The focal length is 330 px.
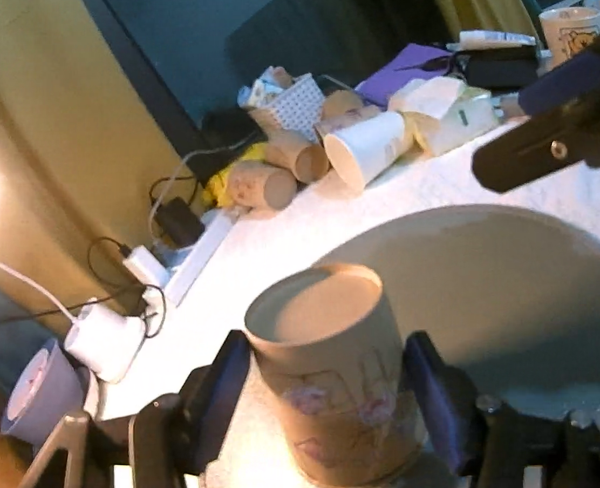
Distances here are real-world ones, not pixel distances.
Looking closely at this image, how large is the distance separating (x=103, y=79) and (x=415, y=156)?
0.44m

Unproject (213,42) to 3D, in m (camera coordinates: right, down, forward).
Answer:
(-0.203, -0.455, 0.636)

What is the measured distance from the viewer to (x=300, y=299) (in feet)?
0.41

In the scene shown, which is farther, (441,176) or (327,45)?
(327,45)

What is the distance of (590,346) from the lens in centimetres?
11.4

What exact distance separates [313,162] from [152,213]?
0.780 ft

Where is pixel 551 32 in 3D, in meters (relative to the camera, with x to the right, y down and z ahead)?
(0.312, -0.280, 0.266)

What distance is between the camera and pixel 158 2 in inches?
21.22

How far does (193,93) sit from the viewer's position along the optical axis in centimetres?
60.6

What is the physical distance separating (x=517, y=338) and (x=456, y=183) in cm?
17.7

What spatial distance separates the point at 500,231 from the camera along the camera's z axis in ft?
0.68

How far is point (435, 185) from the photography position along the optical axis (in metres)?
0.30

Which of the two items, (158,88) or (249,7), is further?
(249,7)

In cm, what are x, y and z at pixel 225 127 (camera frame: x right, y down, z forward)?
(-15.1, -23.3, 62.2)

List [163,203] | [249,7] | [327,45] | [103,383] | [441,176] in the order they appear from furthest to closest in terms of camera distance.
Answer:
[327,45], [249,7], [163,203], [103,383], [441,176]

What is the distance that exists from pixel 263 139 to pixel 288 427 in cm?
55.7

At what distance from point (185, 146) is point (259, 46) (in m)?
0.39

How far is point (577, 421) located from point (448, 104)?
12.30 inches

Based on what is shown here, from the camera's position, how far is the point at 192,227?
1.534ft

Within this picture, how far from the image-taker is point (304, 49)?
2.649ft

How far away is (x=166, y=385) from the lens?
0.30 m

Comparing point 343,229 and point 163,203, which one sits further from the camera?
point 163,203

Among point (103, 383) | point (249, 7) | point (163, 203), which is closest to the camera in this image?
point (103, 383)
